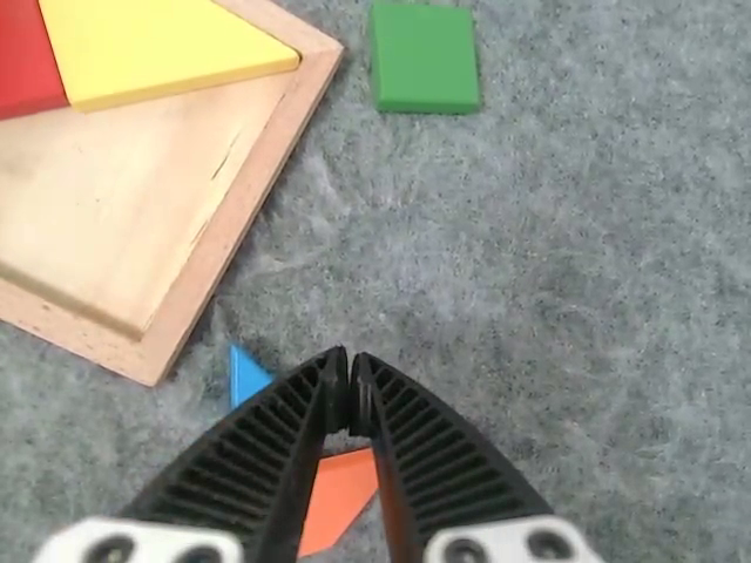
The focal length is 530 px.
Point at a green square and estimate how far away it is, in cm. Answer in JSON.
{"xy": [424, 56], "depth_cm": 18.0}
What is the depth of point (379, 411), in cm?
10.6
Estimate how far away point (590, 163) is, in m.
0.198
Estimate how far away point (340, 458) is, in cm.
16.3
